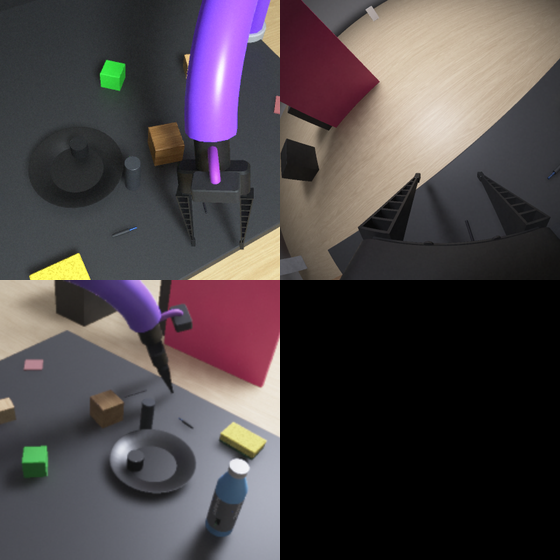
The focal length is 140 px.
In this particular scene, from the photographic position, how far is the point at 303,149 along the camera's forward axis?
1194 millimetres

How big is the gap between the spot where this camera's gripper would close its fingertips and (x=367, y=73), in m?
1.193

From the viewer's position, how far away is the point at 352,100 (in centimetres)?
117.8

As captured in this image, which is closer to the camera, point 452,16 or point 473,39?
point 473,39

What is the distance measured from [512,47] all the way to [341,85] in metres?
1.515

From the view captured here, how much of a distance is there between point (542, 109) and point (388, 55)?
1.540 meters

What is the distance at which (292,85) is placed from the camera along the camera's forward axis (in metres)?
0.690

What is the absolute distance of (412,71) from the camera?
3.610ft

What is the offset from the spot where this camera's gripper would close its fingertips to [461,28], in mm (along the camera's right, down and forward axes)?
(353, -1208, 904)

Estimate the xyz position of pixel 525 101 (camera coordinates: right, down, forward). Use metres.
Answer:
(0.160, -0.060, 0.164)

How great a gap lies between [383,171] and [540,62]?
1.526 metres

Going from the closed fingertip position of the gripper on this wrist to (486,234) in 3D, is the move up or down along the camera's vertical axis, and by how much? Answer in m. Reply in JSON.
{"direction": "down", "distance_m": 0.083}

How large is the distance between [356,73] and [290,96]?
1.968 ft

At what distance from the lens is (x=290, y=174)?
98.8cm

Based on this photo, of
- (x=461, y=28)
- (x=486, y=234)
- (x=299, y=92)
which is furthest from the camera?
(x=461, y=28)

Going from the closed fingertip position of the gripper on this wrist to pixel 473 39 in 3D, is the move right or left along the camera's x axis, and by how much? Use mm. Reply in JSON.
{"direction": "right", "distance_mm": 425}

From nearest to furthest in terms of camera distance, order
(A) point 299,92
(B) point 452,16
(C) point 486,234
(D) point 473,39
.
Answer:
1. (C) point 486,234
2. (A) point 299,92
3. (D) point 473,39
4. (B) point 452,16

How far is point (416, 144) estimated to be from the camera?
90.4 centimetres

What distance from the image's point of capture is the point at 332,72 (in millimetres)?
851

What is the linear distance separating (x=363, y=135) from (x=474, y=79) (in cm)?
96.7

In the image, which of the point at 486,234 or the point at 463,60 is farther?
the point at 463,60

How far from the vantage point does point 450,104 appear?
2.927ft

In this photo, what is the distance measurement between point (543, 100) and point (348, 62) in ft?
3.886

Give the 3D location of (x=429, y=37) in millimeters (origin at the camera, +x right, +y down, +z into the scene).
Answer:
(59, -1080, 1183)

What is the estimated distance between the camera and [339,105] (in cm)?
112.3

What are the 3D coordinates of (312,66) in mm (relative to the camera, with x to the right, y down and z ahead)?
(-805, -522, 705)
